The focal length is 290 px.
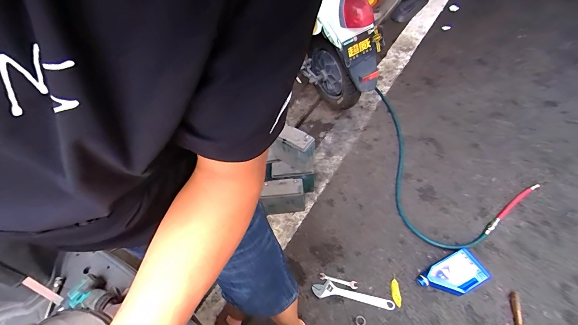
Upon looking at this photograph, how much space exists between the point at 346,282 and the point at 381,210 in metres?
0.341

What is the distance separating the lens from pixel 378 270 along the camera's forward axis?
1.100 meters

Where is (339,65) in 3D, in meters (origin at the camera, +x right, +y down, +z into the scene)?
(0.217, -0.417, 1.228)

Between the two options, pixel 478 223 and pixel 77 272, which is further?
pixel 478 223

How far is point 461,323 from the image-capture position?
0.972 meters

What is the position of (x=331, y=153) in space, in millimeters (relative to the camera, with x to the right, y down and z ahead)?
(209, -47, 1424)

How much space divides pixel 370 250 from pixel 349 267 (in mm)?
108

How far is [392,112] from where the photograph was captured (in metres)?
1.541

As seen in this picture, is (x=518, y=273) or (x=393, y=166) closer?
(x=518, y=273)

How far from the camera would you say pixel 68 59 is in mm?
121

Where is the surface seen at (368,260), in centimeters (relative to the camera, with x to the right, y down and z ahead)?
(31.3, 38.4, 112.7)

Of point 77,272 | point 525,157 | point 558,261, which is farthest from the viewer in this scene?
point 525,157

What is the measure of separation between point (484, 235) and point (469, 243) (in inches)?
3.17

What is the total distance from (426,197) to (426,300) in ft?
1.336

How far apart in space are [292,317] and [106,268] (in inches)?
23.67

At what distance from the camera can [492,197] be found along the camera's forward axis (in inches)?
47.60

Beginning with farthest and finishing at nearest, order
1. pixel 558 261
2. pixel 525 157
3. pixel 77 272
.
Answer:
pixel 525 157 > pixel 558 261 > pixel 77 272

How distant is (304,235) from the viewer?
1.220 metres

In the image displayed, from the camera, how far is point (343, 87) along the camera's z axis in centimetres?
130.2

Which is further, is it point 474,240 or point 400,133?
point 400,133

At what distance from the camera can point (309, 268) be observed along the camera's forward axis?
44.20 inches

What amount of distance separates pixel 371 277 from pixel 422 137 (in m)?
0.766

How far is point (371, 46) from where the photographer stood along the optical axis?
3.644 ft
